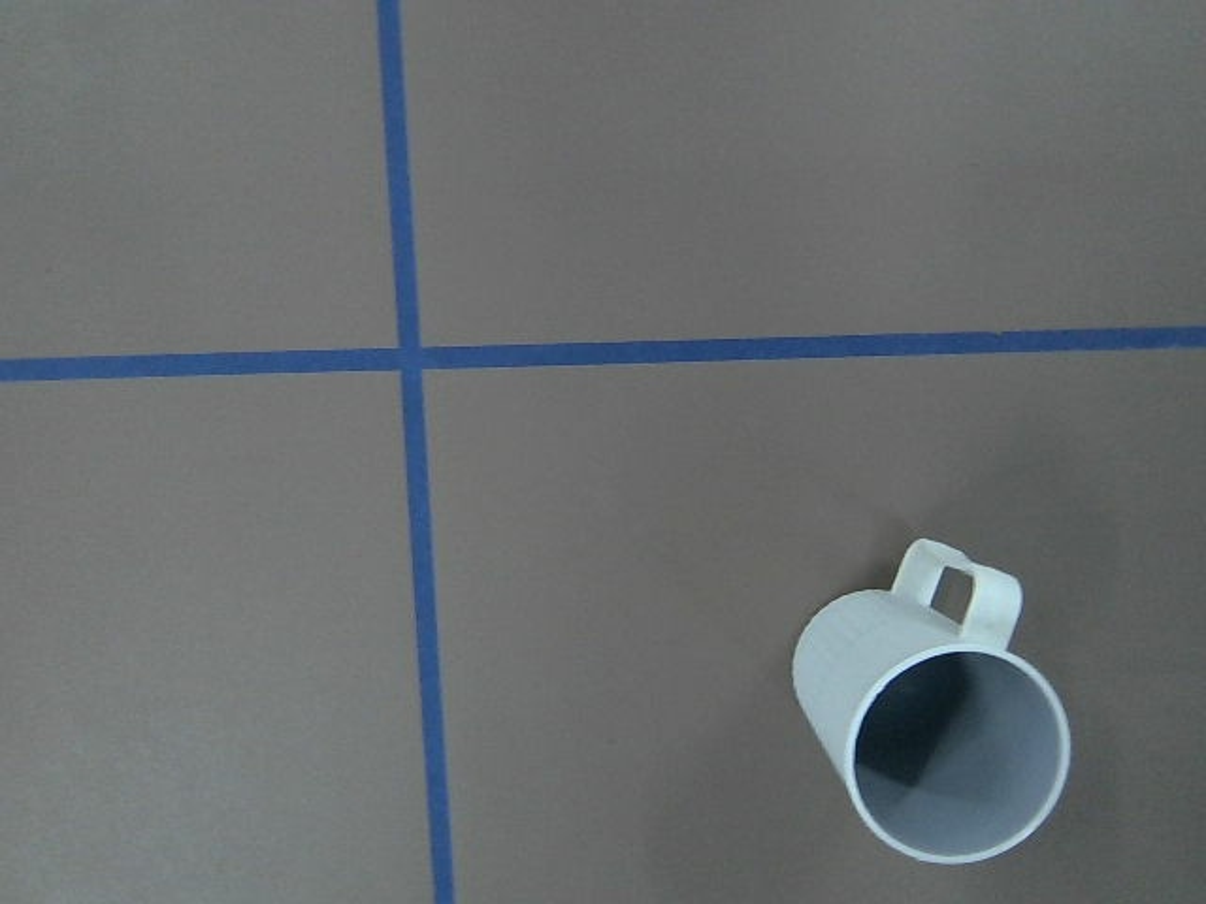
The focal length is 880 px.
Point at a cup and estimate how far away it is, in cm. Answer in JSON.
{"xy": [945, 735], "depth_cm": 38.7}
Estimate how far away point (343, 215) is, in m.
0.39
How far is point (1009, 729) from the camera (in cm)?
34.9
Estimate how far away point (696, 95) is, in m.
0.39
